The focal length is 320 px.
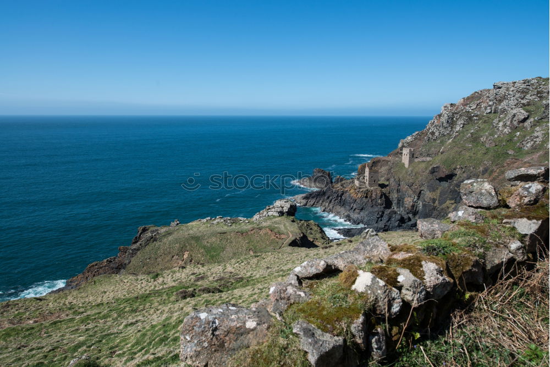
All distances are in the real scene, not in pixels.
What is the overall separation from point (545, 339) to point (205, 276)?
2773 cm

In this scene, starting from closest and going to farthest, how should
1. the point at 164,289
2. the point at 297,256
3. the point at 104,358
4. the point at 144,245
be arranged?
the point at 104,358
the point at 164,289
the point at 297,256
the point at 144,245

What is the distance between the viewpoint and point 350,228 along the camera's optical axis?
209 ft

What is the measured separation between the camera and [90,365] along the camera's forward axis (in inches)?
510

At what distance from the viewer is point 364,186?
7650 centimetres

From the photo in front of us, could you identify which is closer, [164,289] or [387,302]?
[387,302]

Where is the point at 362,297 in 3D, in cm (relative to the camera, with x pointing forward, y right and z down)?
(866, 240, 314)

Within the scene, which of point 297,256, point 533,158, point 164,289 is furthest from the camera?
point 533,158

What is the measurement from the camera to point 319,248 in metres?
36.4

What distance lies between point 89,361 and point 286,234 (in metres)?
31.4

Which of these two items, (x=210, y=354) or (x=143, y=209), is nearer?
(x=210, y=354)

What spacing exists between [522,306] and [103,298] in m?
32.2

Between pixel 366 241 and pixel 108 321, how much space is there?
19.2m

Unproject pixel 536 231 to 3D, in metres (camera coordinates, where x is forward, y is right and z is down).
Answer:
(11.38, 9.43, 1.74)

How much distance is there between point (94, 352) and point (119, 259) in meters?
30.6

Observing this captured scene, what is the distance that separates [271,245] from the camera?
41438 mm

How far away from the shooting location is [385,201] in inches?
2817

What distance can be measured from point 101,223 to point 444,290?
67245 mm

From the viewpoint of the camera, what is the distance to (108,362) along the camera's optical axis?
45.2 ft

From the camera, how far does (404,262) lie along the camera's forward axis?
10078mm

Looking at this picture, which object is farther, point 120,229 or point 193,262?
point 120,229

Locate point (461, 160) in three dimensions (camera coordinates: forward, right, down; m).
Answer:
(68.81, 40.69, -4.91)

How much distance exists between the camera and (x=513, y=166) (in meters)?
56.2
